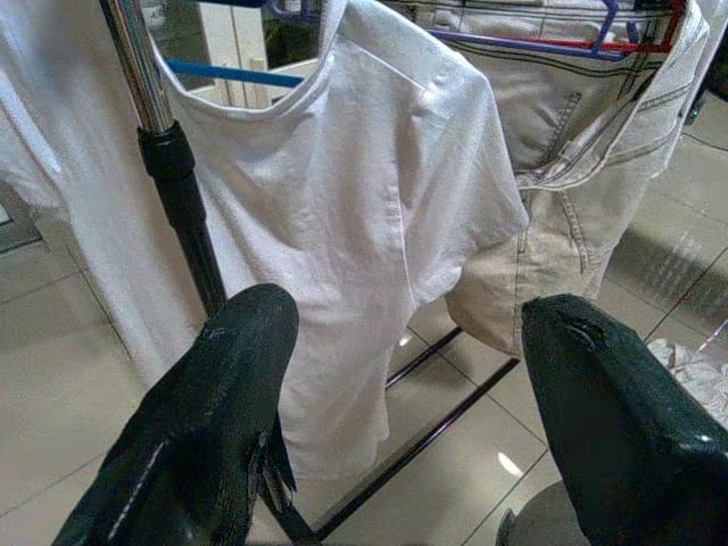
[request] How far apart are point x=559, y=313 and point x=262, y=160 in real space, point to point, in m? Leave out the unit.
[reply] 0.271
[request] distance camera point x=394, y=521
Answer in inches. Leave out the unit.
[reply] 33.3
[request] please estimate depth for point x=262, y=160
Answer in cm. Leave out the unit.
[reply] 31.9
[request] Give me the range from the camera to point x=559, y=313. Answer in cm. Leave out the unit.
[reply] 8.5
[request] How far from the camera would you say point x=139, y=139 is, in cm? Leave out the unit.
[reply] 28.3
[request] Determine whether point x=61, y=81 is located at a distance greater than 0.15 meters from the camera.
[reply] Yes.
